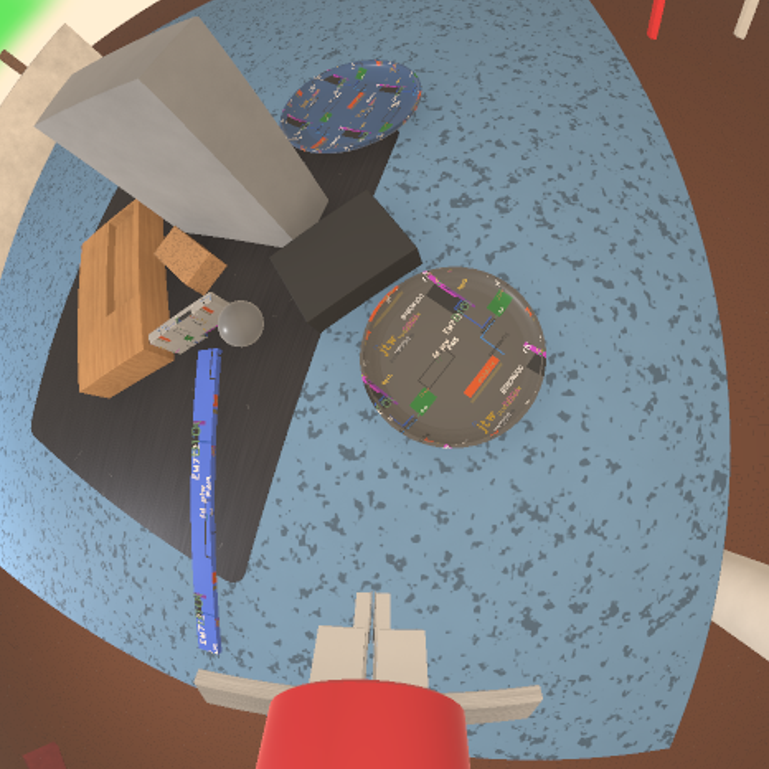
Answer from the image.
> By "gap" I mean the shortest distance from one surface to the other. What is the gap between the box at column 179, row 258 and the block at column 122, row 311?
0.3 inches
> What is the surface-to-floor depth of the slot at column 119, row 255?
0.5 inches
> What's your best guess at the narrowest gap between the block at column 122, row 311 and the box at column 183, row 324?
0.3 inches
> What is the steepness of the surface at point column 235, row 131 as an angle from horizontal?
90 deg
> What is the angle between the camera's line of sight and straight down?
18 deg
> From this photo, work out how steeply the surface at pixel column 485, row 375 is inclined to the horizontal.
0 deg
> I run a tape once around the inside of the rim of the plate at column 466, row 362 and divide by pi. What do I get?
5.2 inches
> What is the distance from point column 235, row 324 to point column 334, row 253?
3.8 inches
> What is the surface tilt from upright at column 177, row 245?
90 deg
